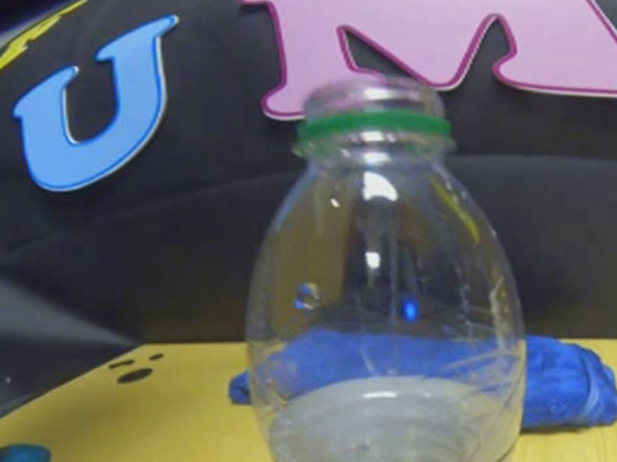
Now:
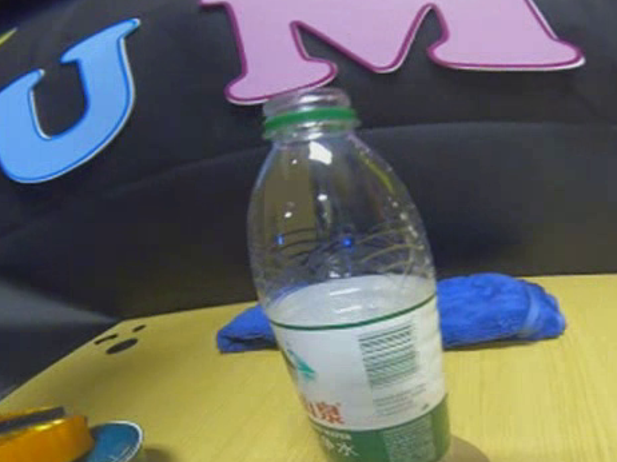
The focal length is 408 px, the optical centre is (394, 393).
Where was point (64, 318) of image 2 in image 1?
[83, 335]
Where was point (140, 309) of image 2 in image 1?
[162, 335]
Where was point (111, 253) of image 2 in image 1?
[135, 271]
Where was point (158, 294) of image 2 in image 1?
[181, 321]
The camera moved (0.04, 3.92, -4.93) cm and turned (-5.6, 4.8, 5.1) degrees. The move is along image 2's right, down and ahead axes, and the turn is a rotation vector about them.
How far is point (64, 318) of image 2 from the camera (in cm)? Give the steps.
In image 1: (83, 335)
Lens distortion: too large to triangulate
Depth ≈ 52.1 cm
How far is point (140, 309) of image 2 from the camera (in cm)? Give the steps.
In image 1: (162, 335)
Lens distortion: too large to triangulate
Depth ≈ 60.4 cm
